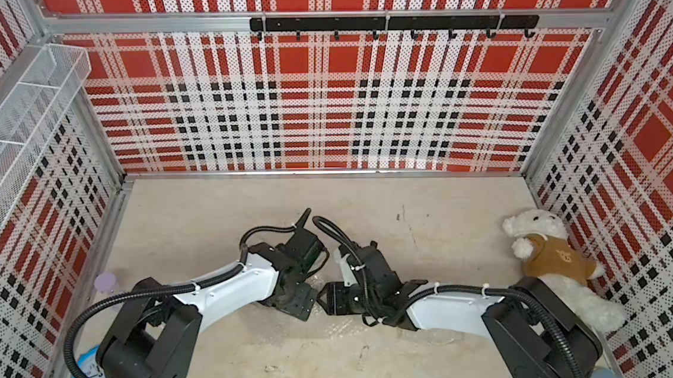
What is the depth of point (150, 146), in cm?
120.5
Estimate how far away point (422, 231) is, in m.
1.103
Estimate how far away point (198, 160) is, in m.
1.256
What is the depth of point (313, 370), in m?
0.885
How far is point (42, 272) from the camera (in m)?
0.933
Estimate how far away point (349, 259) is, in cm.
78.4
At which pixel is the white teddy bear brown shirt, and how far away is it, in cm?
(540, 239), 98.1 cm
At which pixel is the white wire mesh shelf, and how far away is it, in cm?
(26, 116), 81.5 cm
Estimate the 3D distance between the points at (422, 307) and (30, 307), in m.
0.777
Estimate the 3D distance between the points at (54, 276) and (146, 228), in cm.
23.3
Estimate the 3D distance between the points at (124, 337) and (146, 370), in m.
0.048
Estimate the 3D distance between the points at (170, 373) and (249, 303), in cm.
16.5
